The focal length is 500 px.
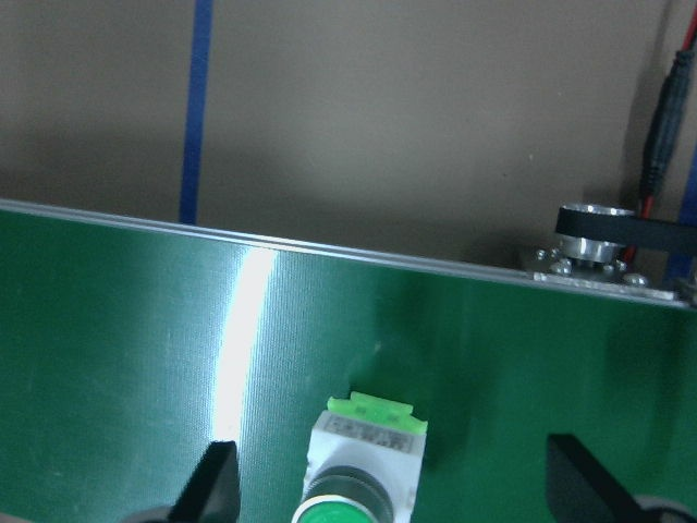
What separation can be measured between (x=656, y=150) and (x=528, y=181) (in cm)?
5.2

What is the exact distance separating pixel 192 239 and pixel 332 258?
0.059m

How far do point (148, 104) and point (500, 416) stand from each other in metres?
0.230

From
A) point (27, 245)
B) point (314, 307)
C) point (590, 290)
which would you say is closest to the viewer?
point (590, 290)

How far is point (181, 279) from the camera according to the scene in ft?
0.678

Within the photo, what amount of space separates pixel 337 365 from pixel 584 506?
3.96 inches

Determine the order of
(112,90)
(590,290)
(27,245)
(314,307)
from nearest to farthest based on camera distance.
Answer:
(590,290) < (314,307) < (27,245) < (112,90)

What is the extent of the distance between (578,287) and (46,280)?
0.715ft

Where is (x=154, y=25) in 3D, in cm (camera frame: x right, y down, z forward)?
(-10.3, -12.2, 26.0)

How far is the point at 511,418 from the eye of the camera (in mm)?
187

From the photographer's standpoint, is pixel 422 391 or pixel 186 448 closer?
pixel 422 391

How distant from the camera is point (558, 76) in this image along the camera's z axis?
22.4cm

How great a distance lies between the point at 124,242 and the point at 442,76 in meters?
0.159

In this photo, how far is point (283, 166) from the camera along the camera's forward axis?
0.842 ft

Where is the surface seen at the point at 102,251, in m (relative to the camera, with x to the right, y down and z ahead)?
(-0.105, -0.004, 0.211)

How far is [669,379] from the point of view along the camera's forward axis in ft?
0.563

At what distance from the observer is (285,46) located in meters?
0.247

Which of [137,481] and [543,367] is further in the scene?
[137,481]

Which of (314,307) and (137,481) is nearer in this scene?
(314,307)

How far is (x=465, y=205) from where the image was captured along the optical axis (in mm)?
241

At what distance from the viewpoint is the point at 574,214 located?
191 millimetres

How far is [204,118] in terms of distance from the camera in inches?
10.30

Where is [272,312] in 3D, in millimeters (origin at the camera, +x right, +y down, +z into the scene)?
(-32, 20, 200)
